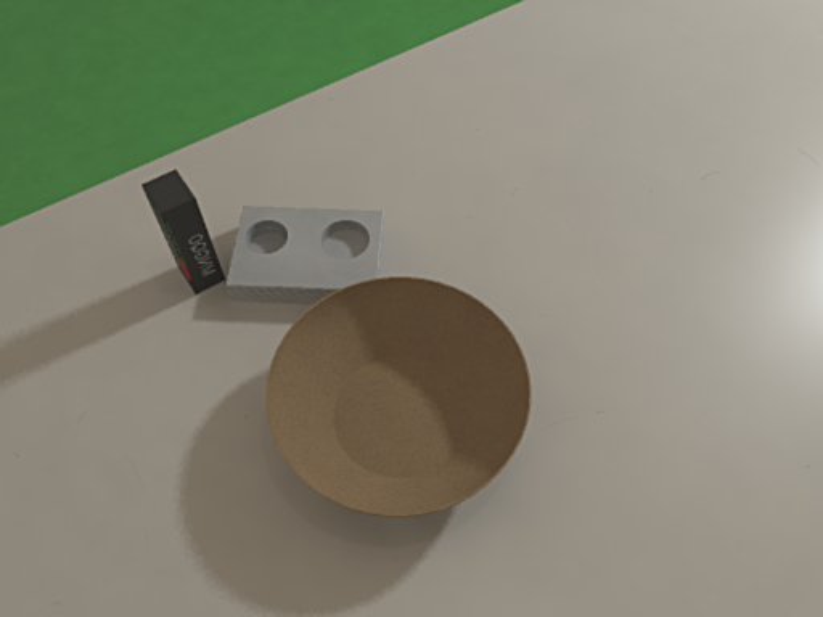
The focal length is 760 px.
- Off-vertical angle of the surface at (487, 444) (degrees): 49
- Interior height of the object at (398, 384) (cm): 3.9
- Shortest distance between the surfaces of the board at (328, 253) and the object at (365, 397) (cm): 1.4
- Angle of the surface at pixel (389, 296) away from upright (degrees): 31
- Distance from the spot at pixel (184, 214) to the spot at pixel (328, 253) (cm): 10.5
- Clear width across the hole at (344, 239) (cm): 3.3
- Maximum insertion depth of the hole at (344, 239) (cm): 1.1
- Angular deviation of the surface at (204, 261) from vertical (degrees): 0
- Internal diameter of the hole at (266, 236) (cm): 2.9
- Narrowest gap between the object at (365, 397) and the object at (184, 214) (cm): 8.1
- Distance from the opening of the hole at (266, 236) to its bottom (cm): 1.3
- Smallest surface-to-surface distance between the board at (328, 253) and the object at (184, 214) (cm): 0.7
